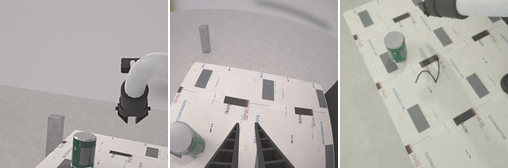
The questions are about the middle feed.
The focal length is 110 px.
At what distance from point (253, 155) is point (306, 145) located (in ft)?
0.598

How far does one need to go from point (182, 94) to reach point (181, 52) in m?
1.783

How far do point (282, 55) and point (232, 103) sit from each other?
1.842m

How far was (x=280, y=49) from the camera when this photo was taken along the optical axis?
2.136 m

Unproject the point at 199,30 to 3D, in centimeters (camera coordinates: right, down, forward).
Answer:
(-78.7, -79.2, 139.6)

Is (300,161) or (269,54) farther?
(269,54)

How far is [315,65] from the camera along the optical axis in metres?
2.019

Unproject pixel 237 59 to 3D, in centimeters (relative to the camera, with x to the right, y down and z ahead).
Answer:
(-25.6, -39.3, 173.9)

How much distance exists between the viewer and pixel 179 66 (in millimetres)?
1468

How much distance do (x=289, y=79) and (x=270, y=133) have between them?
0.251 m

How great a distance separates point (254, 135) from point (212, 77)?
0.270 meters

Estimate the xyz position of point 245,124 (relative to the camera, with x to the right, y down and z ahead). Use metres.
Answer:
(-0.025, 0.124, 0.330)

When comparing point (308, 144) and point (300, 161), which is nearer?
point (300, 161)

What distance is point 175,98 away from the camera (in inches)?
13.15

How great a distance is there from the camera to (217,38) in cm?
206.2

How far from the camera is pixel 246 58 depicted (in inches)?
70.38

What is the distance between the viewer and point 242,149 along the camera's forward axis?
27.9 centimetres

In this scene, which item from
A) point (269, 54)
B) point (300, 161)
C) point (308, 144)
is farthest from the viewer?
point (269, 54)

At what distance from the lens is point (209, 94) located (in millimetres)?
372

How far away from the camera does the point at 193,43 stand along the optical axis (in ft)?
6.174

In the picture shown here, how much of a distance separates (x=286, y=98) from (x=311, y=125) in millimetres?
140

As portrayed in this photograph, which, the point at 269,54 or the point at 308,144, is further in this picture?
the point at 269,54

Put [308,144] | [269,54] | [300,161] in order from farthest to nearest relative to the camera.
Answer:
1. [269,54]
2. [308,144]
3. [300,161]
